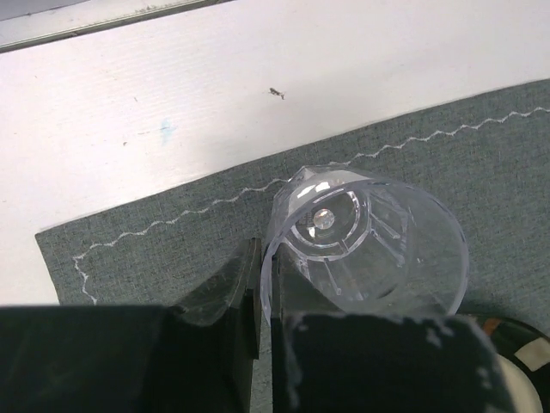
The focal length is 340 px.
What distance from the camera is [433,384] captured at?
0.098 feet

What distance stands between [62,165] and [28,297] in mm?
97

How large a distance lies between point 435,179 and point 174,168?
0.20m

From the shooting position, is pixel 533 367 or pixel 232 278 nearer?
pixel 232 278

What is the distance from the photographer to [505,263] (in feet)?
0.92

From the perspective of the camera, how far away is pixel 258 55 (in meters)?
0.24

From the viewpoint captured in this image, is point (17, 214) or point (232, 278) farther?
point (17, 214)

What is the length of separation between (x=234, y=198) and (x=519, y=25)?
0.27 metres

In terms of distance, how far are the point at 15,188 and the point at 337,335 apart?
275 millimetres

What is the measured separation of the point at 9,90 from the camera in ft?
0.74

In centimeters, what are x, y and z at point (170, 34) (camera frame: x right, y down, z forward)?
(-7.7, -12.4, 23.6)

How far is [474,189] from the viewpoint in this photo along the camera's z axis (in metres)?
0.27

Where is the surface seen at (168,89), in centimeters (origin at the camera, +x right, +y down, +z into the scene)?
(-7.9, -8.6, 23.9)

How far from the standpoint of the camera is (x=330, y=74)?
0.826ft

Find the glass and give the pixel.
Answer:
(369,241)

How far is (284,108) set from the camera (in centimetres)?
25.0

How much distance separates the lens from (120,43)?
23.3 centimetres

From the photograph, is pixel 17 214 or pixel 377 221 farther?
pixel 17 214
